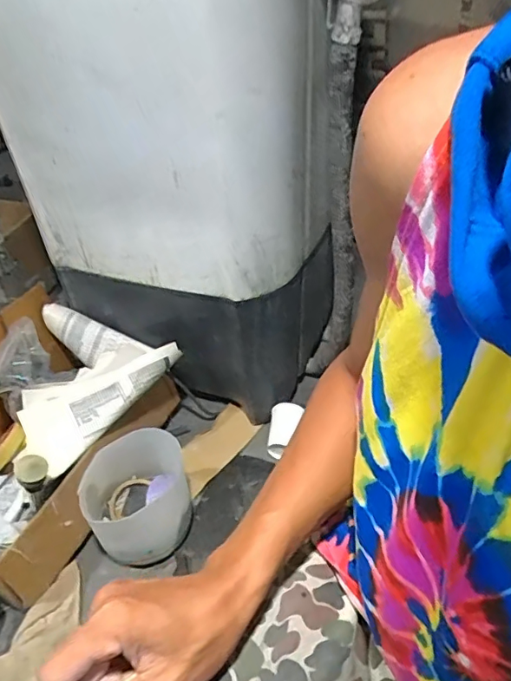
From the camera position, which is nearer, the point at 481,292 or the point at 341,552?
the point at 481,292

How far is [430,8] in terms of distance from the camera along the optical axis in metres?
1.152

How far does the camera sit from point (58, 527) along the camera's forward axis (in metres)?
0.777

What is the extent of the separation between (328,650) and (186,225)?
0.596 metres

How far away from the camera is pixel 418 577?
0.924 feet

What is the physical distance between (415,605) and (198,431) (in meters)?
0.782

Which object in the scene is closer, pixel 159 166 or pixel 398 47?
pixel 159 166

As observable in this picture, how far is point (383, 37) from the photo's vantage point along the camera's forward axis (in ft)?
3.937

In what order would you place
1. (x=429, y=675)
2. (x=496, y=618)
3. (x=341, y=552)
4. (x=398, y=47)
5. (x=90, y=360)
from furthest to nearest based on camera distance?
1. (x=398, y=47)
2. (x=90, y=360)
3. (x=341, y=552)
4. (x=429, y=675)
5. (x=496, y=618)

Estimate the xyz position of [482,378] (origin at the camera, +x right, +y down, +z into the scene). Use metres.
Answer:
(0.102, 0.018, 0.233)

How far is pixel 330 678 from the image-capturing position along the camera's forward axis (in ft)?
1.210

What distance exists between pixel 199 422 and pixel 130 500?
249mm

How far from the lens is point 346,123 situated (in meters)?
0.738

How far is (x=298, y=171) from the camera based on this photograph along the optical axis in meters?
0.788

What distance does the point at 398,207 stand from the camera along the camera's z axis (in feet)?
0.833

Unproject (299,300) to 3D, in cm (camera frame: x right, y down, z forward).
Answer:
(8.2, -7.0, 96.7)

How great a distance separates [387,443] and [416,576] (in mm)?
76

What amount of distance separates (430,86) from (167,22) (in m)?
0.437

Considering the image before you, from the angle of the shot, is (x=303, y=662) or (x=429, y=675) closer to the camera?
(x=429, y=675)

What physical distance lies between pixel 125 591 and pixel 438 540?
200mm

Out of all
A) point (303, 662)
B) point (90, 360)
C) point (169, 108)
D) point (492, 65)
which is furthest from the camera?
point (90, 360)

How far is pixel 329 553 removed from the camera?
428mm

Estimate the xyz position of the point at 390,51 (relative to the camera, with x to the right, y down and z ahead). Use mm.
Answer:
(303, -641, 1214)
